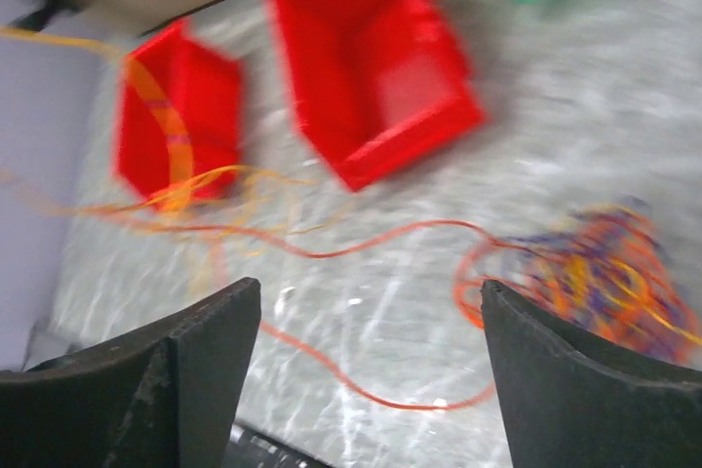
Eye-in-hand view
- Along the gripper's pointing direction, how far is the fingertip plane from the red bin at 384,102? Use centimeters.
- 23.6 centimeters
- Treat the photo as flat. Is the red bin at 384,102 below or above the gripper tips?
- above
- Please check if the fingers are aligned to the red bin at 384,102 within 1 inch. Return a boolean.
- false
